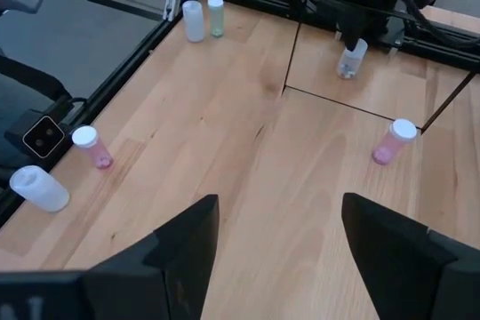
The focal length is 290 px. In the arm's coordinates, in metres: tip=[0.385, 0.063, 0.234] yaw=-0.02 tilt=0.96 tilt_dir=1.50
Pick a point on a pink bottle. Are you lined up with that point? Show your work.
Pink bottle: at (403, 132)
Where the gripper would land if lowered vertically: (257, 293)
Offset right in the image ~ 0.153 m
Offset up in the image ~ 0.151 m
Image right, in the arm's axes = (cos(yaw), sin(yaw)) = (cos(-0.02), sin(-0.02)) = (1.000, -0.020)
Image up, in the arm's axes = (-sin(yaw), cos(yaw)) = (0.020, 1.000)
Move = offset right * image right + offset up * image up = 0.153 * (1.000, -0.020) + 0.151 * (0.020, 1.000) = (0.156, 0.148) m
Target = tip + move = (0.385, 0.063) + (0.156, 0.148) = (0.541, 0.211) m
Distance to move = sqrt(0.156**2 + 0.148**2) = 0.215 m
Lined up (within 0.02 m)? 0.215 >= 0.02, so no
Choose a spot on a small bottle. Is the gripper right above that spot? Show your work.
Small bottle: at (35, 185)
Where the gripper would land if lowered vertically: (257, 293)
Offset right in the image ~ -0.236 m
Offset up in the image ~ 0.097 m
Image right, in the arm's axes = (cos(yaw), sin(yaw)) = (cos(-0.02), sin(-0.02)) = (1.000, -0.020)
Image up, in the arm's axes = (-sin(yaw), cos(yaw)) = (0.020, 1.000)
Move = offset right * image right + offset up * image up = -0.236 * (1.000, -0.020) + 0.097 * (0.020, 1.000) = (-0.234, 0.102) m
Target = tip + move = (0.385, 0.063) + (-0.234, 0.102) = (0.151, 0.165) m
Distance to move = sqrt((-0.234)**2 + 0.102**2) = 0.255 m
Lined up (within 0.02 m)? 0.255 >= 0.02, so no
